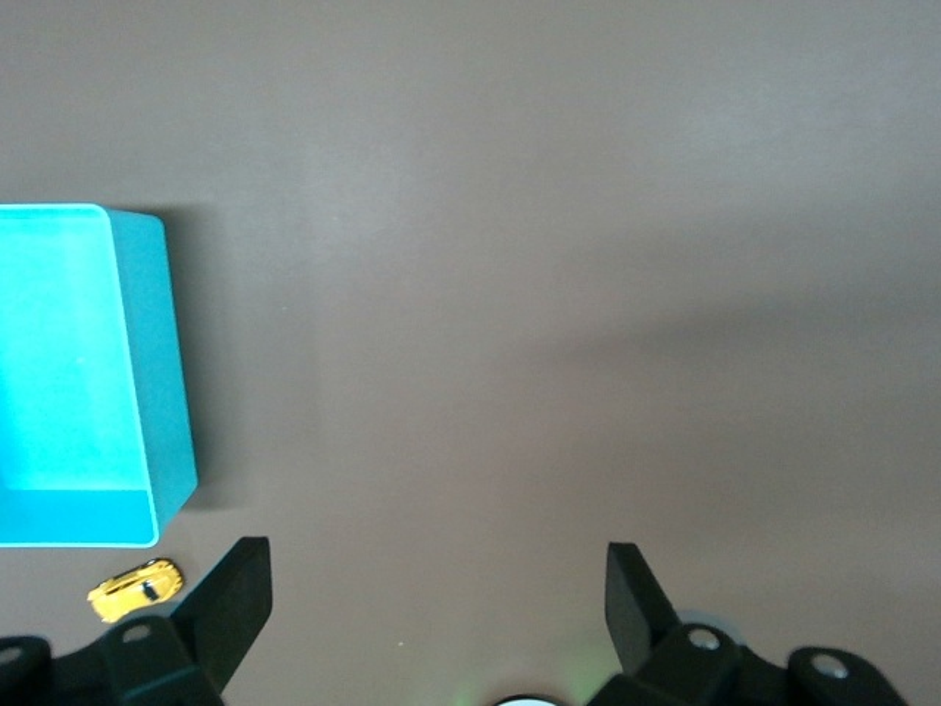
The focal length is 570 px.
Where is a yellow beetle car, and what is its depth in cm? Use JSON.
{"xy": [137, 590], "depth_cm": 64.3}
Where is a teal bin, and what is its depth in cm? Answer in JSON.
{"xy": [169, 383], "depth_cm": 57.6}
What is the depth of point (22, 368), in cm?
60.7
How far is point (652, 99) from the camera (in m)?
0.535
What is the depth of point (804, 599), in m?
0.662
